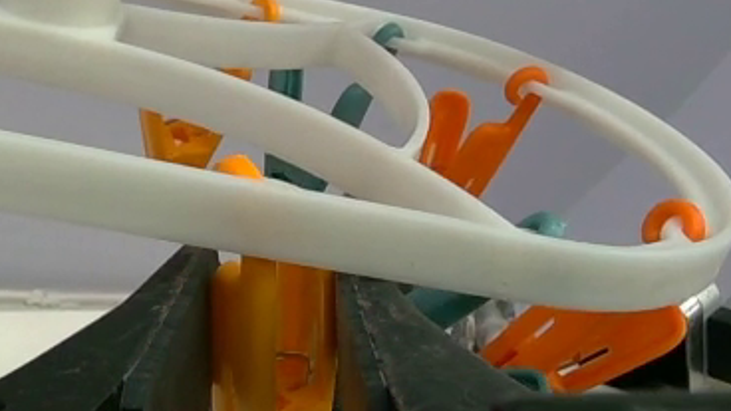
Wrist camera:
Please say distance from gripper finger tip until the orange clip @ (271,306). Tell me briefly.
2.2 centimetres, roughly.
